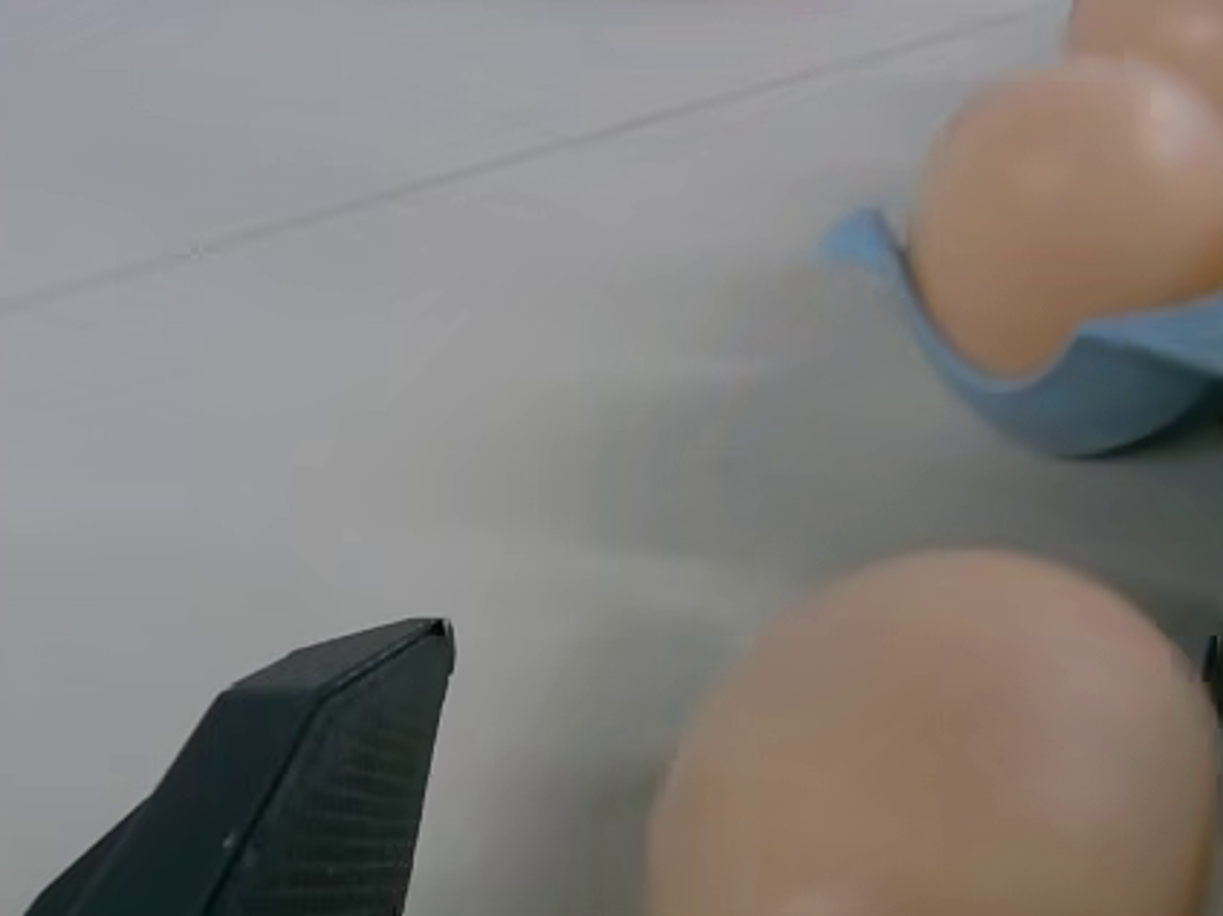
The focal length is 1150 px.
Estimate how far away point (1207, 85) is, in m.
0.156
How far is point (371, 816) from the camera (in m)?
0.081
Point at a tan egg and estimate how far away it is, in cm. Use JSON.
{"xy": [932, 822], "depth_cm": 7.4}
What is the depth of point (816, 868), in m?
0.075
